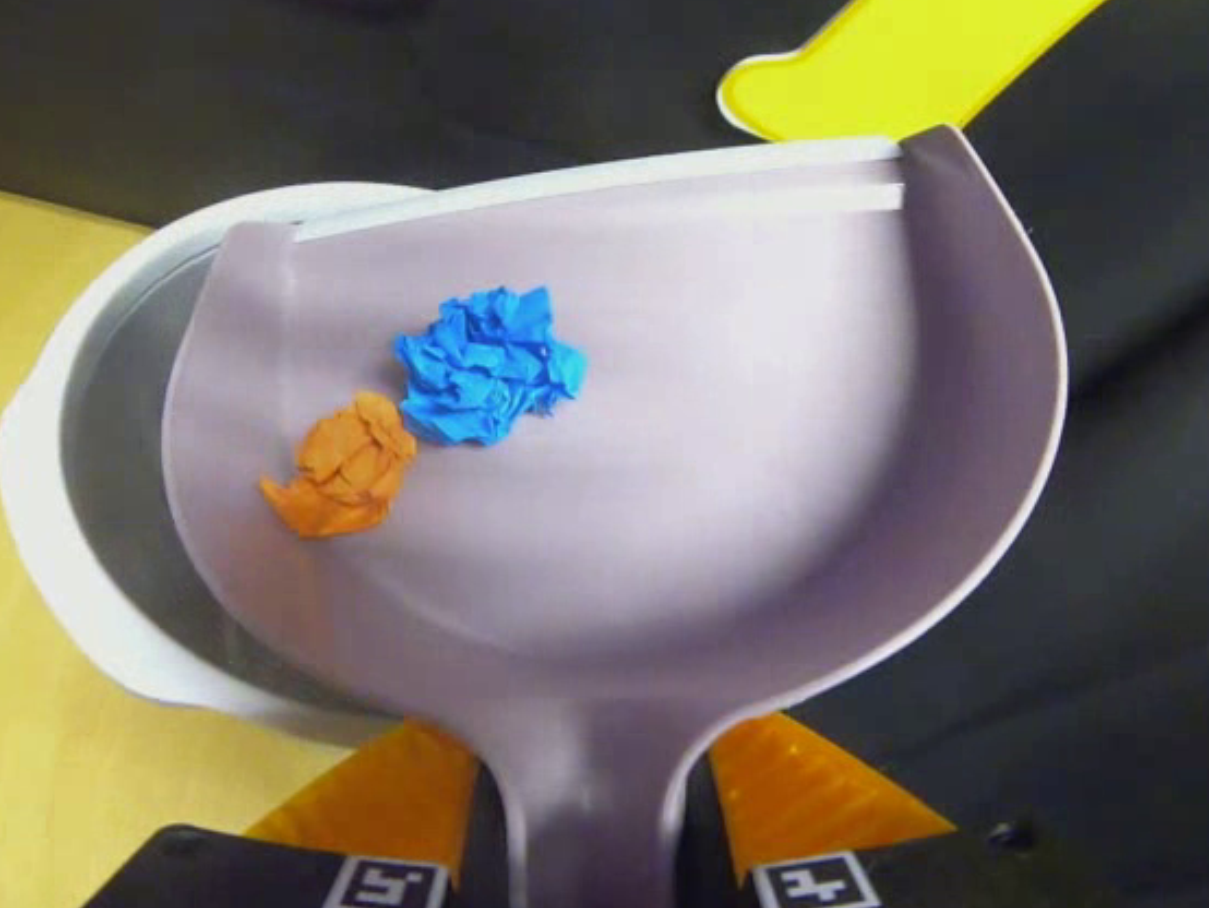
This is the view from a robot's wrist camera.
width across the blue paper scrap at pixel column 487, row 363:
4 cm.
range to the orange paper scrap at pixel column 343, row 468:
17 cm.
